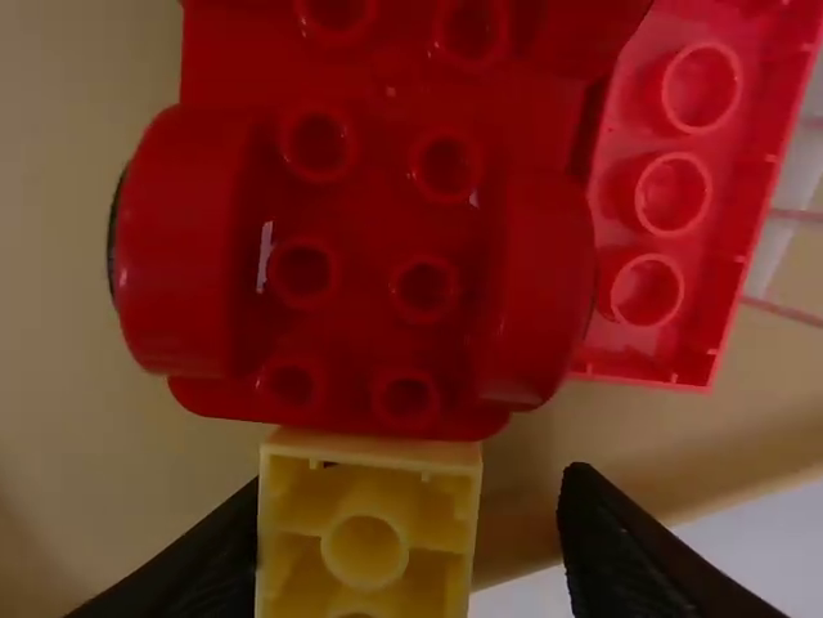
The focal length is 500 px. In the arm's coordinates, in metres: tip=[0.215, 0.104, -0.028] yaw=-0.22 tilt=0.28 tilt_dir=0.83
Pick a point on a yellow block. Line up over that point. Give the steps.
Yellow block: pixel (363, 547)
Spot straight below the gripper: (425, 496)
Offset right in the picture ≈ -0.013 m
Offset up in the picture ≈ 0.007 m, ignoring height (the point only appears below the landing spot because of the viewpoint)
Picture right, in the arm's axes = (cos(yaw), sin(yaw)) = (cos(-0.22), sin(-0.22)) = (0.976, -0.218)
Picture up, in the arm's axes = (-sin(yaw), cos(yaw)) = (0.218, 0.976)
Move = offset right × picture right + offset up × picture up = -0.013 × (0.976, -0.218) + 0.007 × (0.218, 0.976) = (-0.011, 0.010) m
New position = tip + move = (0.215, 0.104) + (-0.011, 0.010) = (0.204, 0.114) m
Distance to move = √((-0.011)² + 0.010²) = 0.015 m
Lined up to begin with (within 0.02 m)? 0.015 < 0.02, so yes
